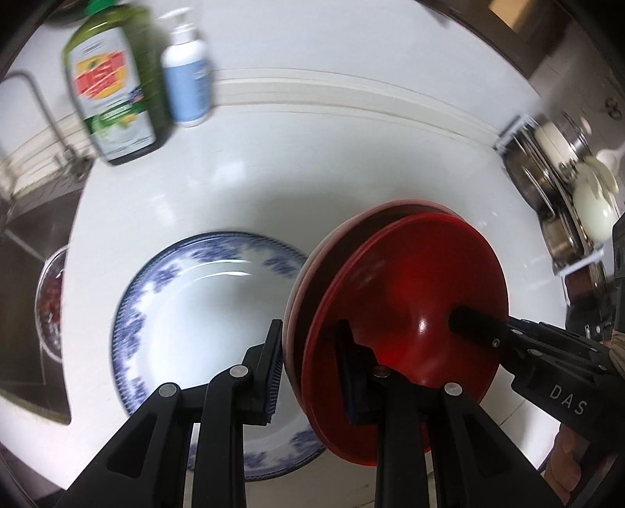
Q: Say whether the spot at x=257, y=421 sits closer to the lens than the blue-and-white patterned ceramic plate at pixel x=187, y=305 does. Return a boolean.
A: true
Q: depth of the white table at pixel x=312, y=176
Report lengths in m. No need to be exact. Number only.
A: 0.28
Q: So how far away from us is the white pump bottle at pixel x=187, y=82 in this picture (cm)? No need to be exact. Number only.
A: 20
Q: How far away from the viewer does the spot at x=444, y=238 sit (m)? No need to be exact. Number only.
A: 0.11
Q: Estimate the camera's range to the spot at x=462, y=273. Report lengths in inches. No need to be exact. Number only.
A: 5
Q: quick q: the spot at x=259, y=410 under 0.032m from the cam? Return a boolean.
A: false
